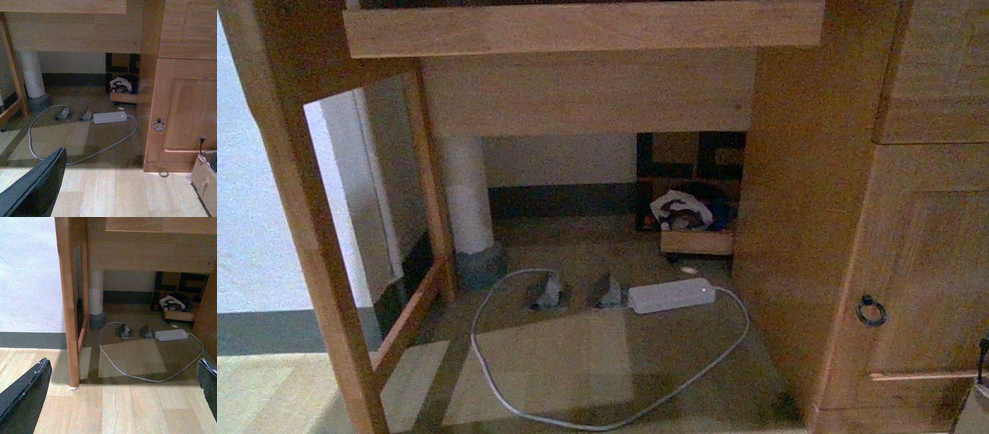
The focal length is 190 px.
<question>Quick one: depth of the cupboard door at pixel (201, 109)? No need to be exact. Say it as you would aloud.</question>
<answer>sixty-six centimetres</answer>
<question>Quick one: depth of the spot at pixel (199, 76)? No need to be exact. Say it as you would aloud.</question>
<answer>sixty centimetres</answer>
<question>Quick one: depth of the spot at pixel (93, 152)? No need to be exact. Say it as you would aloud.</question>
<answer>ninety-five centimetres</answer>
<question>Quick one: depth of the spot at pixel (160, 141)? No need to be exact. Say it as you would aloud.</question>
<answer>seventy-four centimetres</answer>
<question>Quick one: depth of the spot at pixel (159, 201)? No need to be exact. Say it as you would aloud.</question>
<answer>sixty-nine centimetres</answer>
